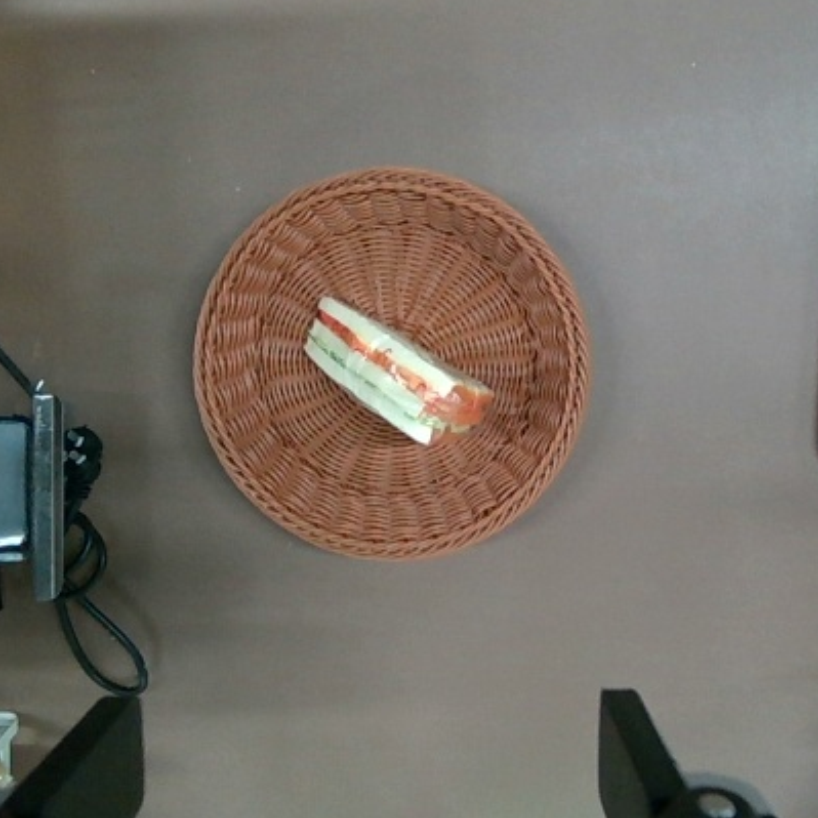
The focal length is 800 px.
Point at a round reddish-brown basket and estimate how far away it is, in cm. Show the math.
Location: (413, 247)
Endpoints: (195, 363), (589, 363)
Span in the image = 589 − 195 = 394 px
True span ≈ 29.0 cm
Distance from the camera = focal length × true span ÷ span in the image = 800 × 29.0 ÷ 394 = 58.9 cm
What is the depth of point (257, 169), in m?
0.62
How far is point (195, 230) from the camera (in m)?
0.62
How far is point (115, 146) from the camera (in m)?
0.61
